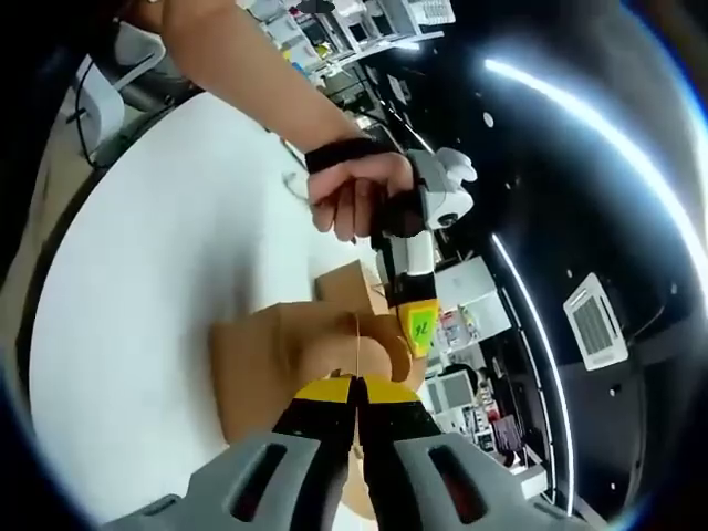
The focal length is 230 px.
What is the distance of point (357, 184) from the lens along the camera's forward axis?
20.1 centimetres

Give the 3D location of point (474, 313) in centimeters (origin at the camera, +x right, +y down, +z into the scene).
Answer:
(204.5, 81.3, 369.3)

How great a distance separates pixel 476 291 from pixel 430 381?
2.765 meters

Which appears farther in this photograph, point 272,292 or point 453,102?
point 453,102

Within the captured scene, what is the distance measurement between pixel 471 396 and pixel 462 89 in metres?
4.026

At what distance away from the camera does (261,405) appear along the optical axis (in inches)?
4.65

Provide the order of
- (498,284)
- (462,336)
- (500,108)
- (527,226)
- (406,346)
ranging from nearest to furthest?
1. (406,346)
2. (500,108)
3. (527,226)
4. (462,336)
5. (498,284)

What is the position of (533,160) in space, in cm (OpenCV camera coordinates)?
(202.7, -122.4, 191.0)

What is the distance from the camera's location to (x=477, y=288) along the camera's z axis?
441.7 cm

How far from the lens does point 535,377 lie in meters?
3.322

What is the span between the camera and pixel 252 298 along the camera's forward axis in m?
0.226

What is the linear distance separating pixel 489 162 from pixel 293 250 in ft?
11.963

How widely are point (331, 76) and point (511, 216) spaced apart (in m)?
5.143

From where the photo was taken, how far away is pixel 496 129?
230.2 cm

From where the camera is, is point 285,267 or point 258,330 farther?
point 285,267

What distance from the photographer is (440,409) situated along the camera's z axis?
7.014 ft

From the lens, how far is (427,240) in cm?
16.8
